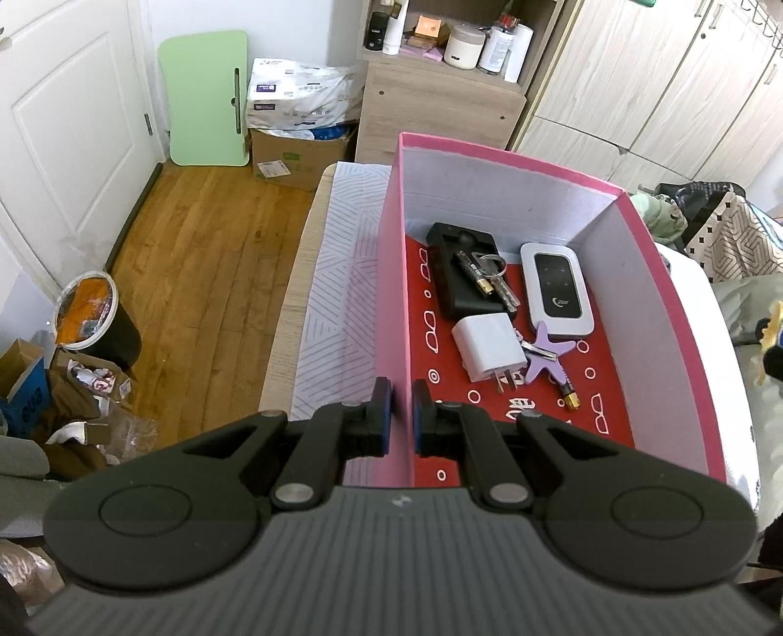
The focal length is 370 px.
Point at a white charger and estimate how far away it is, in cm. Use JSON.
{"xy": [490, 350], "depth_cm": 24.6}
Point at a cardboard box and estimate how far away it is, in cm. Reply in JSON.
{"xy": [123, 394], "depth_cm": 75.8}
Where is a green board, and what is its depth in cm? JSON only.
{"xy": [205, 67], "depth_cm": 100.1}
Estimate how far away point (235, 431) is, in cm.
7.4
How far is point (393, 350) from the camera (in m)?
0.17
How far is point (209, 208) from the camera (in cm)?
122.0
